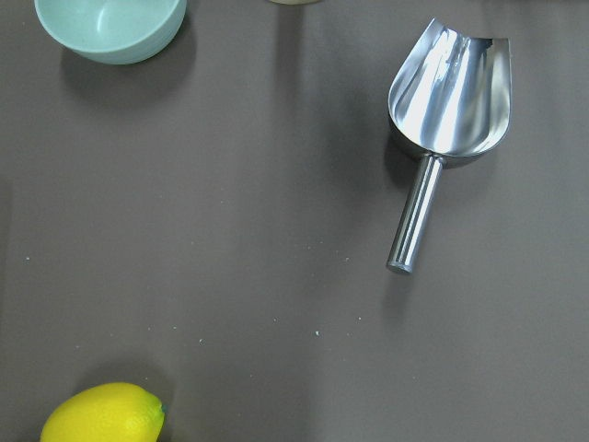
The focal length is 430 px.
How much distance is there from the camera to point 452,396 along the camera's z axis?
333 mm

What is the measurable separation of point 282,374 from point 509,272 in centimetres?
20.3

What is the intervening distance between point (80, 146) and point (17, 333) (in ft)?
0.57

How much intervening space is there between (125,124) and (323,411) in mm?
308

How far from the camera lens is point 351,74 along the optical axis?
39.5 cm

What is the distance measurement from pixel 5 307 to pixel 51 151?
0.478 feet

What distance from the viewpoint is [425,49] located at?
0.37m

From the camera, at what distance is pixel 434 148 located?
34.6 cm

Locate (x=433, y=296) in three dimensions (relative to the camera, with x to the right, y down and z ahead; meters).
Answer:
(0.114, 0.063, 0.349)

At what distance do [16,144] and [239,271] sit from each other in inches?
9.84

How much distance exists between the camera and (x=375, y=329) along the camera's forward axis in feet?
1.14

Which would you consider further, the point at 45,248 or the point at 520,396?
the point at 45,248

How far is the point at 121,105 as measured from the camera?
0.40 meters

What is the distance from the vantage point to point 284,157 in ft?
1.25

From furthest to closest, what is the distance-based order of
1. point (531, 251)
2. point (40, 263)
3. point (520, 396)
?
point (40, 263), point (531, 251), point (520, 396)

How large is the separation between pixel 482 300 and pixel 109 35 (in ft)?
1.37

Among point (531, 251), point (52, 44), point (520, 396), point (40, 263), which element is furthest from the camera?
point (52, 44)

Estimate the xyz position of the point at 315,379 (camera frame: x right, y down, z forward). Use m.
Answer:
(0.016, 0.129, 0.342)

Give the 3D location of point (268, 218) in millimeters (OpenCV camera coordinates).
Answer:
(-24, -1, 372)

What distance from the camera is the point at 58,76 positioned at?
41.5cm

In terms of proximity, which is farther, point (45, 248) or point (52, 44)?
point (52, 44)

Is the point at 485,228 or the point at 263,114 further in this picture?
the point at 263,114

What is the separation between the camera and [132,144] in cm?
39.5
